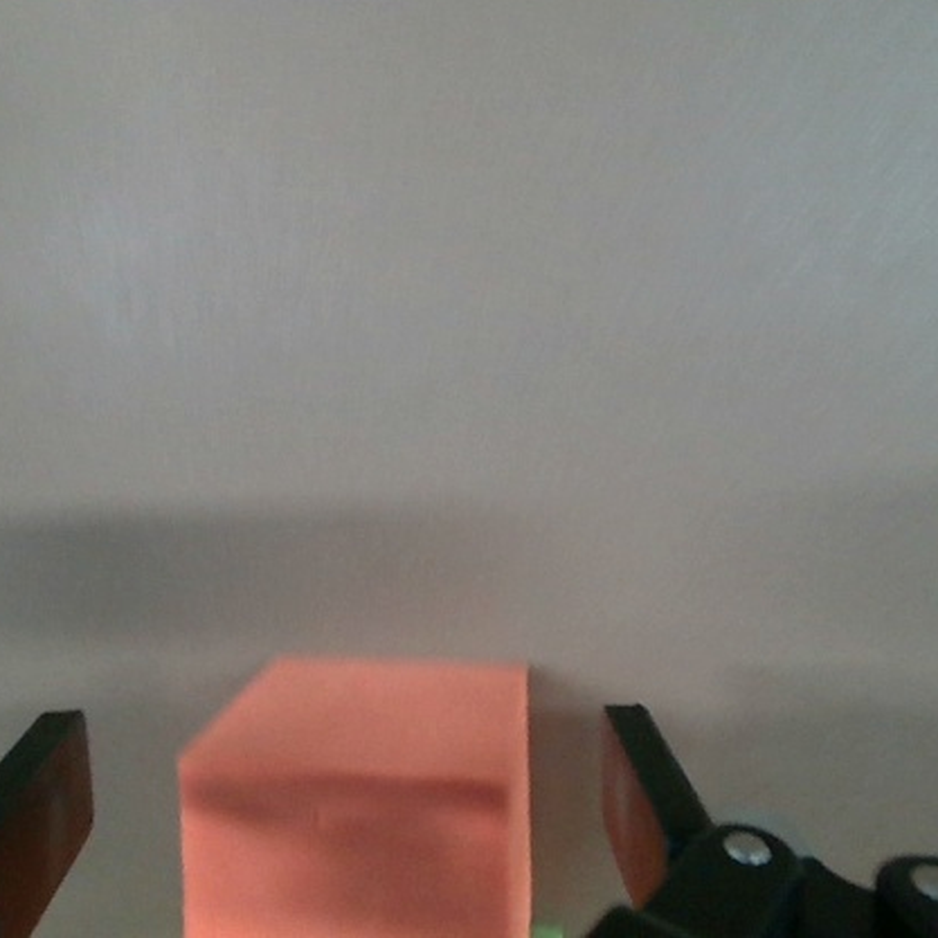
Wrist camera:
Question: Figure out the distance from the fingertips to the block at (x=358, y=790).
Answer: 1.8 cm

